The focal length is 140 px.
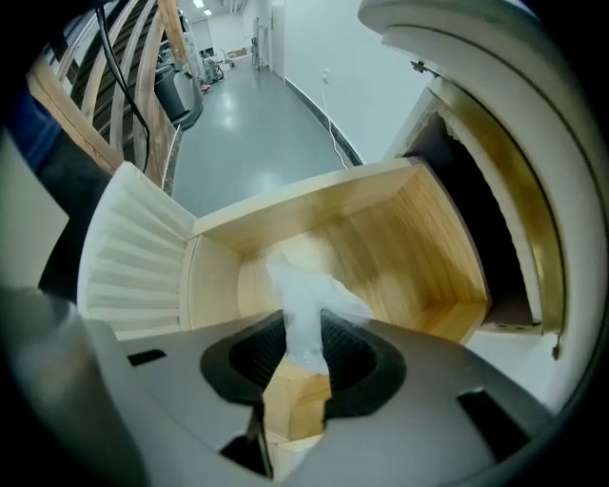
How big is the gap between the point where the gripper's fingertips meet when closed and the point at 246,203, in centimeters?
9.5

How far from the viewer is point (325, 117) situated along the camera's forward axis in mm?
989

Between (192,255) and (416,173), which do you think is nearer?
(192,255)

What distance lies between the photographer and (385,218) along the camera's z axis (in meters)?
0.226

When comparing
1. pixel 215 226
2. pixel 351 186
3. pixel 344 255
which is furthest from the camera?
pixel 344 255

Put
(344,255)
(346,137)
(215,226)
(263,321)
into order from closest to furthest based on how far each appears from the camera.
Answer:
(263,321) < (215,226) < (344,255) < (346,137)

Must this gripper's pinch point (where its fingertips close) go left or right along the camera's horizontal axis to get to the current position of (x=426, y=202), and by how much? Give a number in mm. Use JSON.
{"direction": "right", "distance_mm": 177}

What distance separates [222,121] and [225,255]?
5.777ft

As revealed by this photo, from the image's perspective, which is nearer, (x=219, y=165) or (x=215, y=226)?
(x=215, y=226)

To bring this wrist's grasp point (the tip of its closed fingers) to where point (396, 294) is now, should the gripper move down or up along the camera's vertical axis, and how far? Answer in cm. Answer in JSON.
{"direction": "down", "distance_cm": 2.8}

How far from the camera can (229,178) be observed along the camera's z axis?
36.01 inches

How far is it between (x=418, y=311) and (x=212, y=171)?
1321mm

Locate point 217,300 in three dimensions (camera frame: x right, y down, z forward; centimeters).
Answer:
(-9.2, 6.3, 13.5)

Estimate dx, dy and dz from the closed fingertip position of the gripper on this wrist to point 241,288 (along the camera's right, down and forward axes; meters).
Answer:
(-0.081, 0.014, 0.083)

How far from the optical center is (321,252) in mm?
208

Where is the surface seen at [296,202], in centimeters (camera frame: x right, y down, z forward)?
(-0.6, -3.6, 12.7)

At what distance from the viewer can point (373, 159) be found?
750 millimetres

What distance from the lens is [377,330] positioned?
0.069 metres

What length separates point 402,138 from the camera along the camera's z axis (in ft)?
0.443

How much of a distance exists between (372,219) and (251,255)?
7.91 inches

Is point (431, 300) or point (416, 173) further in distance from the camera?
point (431, 300)

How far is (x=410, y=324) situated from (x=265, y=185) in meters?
0.987

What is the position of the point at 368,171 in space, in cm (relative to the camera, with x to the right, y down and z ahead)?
(6.7, -7.1, 13.0)

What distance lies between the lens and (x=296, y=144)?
1016 mm

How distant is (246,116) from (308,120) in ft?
2.086

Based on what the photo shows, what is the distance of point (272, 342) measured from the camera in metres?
0.086

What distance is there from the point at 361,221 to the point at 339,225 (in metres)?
0.039
